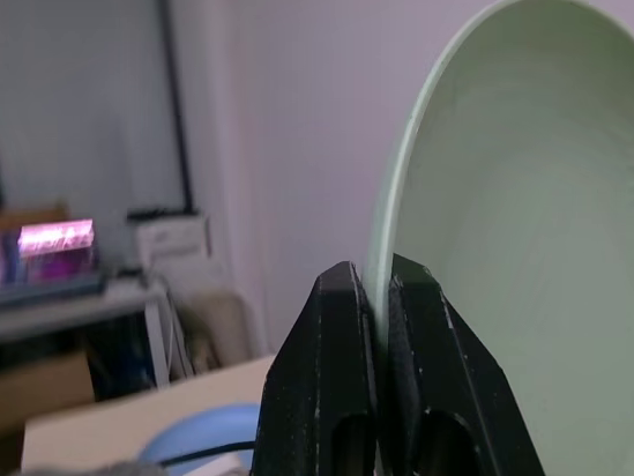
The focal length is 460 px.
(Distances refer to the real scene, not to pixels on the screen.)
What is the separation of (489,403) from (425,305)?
0.055 ft

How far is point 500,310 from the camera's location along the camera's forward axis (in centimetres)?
12.6

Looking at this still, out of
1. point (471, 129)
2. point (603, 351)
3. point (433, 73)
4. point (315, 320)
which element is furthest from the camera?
point (603, 351)

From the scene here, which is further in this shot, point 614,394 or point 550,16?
point 614,394

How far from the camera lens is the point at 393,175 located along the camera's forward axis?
3.20 inches

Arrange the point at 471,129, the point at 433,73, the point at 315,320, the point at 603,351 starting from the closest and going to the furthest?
1. the point at 315,320
2. the point at 433,73
3. the point at 471,129
4. the point at 603,351

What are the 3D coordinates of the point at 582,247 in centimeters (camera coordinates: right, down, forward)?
(8.9, 0.3, 15.1)

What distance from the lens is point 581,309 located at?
0.148 m

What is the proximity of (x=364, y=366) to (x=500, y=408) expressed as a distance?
0.019 meters

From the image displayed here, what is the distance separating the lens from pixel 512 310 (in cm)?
12.9

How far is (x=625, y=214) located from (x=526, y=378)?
80 millimetres

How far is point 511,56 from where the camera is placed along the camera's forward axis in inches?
4.96

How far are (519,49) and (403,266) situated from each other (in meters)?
0.085

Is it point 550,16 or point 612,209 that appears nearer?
point 550,16

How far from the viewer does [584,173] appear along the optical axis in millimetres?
154

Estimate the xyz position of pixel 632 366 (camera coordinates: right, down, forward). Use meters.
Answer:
(0.113, 0.046, 0.160)

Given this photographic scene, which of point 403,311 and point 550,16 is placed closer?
point 403,311

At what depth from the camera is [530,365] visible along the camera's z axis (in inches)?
5.19

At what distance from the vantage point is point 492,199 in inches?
5.04

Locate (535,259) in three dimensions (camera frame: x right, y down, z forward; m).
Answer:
(0.066, 0.006, 0.136)

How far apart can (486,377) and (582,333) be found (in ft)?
0.347

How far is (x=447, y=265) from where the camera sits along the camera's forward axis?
11.7 cm

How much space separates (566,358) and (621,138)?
0.082 m
